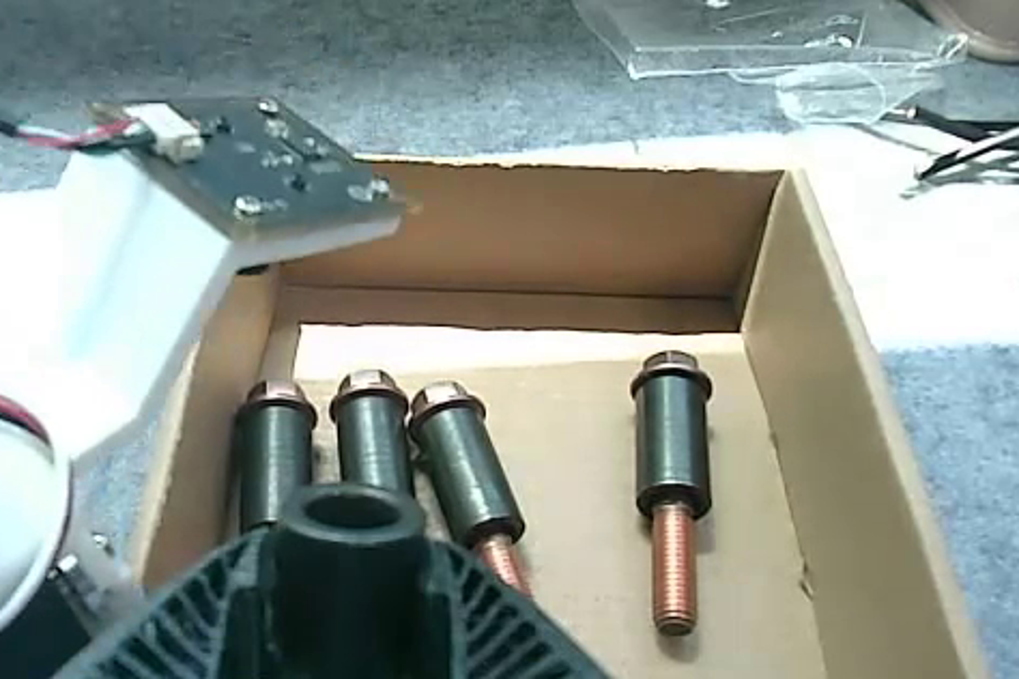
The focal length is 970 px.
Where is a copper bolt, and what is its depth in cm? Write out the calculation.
Pixel: (676, 533)
Endpoints: (673, 501), (673, 634)
Apparent size = 634 − 501 = 133 px
Physical size ≈ 3.2 cm
Distance from the camera = focal length × physical size ÷ apparent size = 970 × 3.2 ÷ 133 = 23.3 cm
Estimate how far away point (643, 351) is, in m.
0.280
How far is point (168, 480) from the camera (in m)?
0.191
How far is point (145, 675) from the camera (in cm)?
9.6
